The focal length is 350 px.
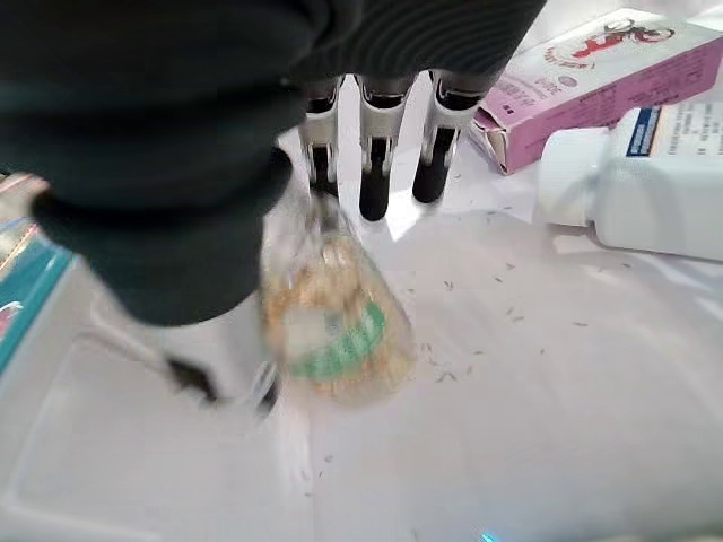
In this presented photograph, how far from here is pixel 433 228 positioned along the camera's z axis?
18.0cm

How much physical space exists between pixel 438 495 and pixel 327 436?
0.047m

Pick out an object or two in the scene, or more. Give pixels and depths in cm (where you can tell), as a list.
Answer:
- white bottle (643, 186): 11.2 cm
- small clear jar (331, 323)
- pink box (599, 79): 15.7 cm

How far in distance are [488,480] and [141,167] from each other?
0.119 meters

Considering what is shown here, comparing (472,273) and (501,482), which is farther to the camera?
(472,273)

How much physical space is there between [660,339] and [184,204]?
13.7 cm

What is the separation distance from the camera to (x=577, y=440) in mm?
103

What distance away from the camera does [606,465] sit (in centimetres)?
9.6

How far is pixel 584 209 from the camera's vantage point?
130 mm

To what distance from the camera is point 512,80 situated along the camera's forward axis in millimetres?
183

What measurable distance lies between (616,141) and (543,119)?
0.052 meters

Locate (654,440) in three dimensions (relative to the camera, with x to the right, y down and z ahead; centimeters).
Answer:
(8.2, 4.6, 9.4)

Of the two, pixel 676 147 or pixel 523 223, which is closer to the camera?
pixel 676 147

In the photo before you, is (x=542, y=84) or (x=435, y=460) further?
(x=542, y=84)

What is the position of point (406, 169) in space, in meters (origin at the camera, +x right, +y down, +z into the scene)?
(0.031, -0.064, 0.215)

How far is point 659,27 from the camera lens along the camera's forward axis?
0.523 ft

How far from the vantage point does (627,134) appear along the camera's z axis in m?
0.118

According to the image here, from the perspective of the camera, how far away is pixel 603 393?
10.7 centimetres
